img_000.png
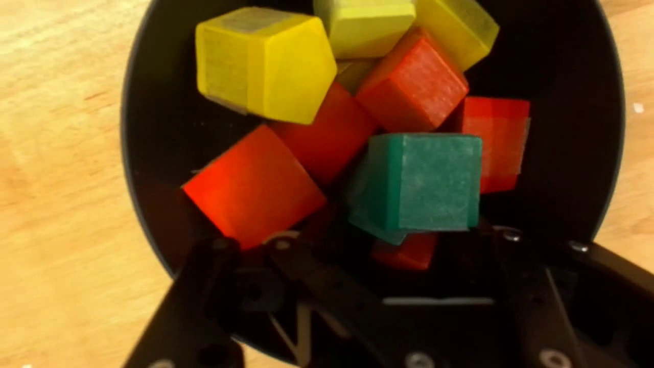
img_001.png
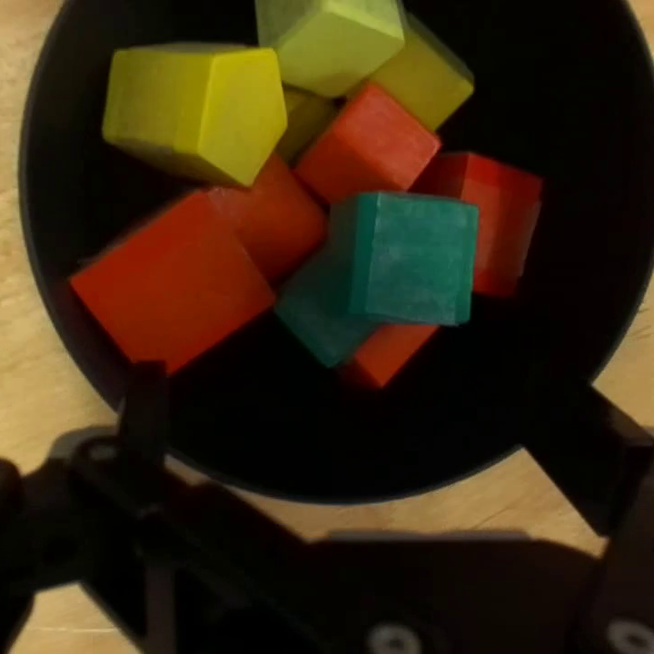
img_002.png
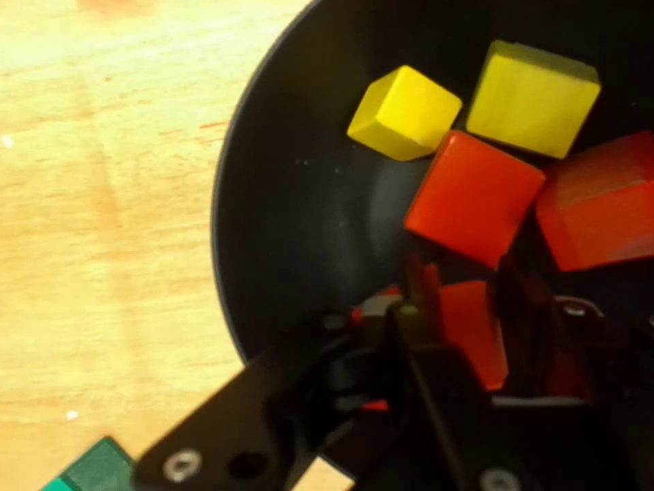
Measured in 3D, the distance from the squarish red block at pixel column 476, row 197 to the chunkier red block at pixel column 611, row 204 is 4.2 cm.
